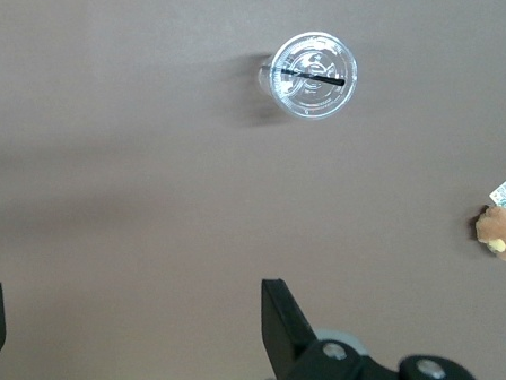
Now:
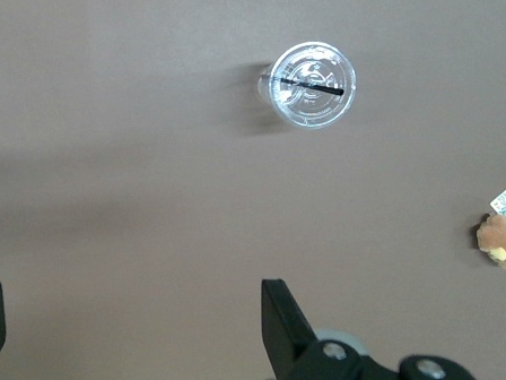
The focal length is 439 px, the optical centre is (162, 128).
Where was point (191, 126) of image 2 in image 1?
[191, 117]
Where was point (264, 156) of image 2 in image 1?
[264, 147]
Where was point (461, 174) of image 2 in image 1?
[461, 166]
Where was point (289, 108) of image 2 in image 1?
[290, 98]
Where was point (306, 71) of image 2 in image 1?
[307, 62]
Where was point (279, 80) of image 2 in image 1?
[280, 71]
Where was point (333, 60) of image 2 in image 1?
[334, 50]
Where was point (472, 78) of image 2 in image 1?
[473, 69]
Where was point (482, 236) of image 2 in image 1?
[481, 228]
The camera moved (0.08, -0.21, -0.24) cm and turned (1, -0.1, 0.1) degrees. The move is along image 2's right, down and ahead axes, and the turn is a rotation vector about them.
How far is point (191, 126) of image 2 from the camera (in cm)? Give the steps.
Match in image 1: (191, 117)
Lens distortion: small
Corrected for the turn = (191, 117) rotated by (-1, 0.1, -0.1) degrees = (192, 125)
Shift in x = 192 - 191 = 1 px, too small to triangulate
Depth ≈ 63.4 cm
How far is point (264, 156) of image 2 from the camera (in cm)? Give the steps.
Match in image 1: (264, 147)
Lens distortion: small
Corrected for the turn = (264, 147) rotated by (-1, 0.1, -0.1) degrees = (265, 155)
Shift in x = 265 - 264 = 1 px, too small to triangulate
Depth ≈ 63.9 cm
